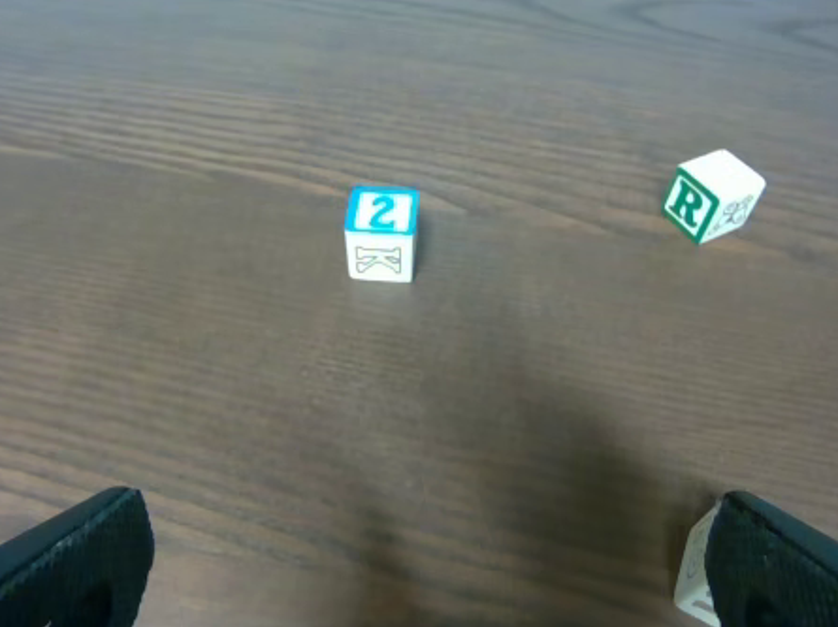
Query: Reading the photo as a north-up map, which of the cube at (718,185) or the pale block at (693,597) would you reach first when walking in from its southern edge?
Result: the pale block
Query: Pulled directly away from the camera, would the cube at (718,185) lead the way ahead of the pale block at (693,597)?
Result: yes
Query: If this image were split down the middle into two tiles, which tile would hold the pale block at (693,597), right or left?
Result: right
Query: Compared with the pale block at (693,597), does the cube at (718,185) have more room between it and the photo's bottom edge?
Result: yes
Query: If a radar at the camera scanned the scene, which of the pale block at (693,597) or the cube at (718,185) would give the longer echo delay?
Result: the cube
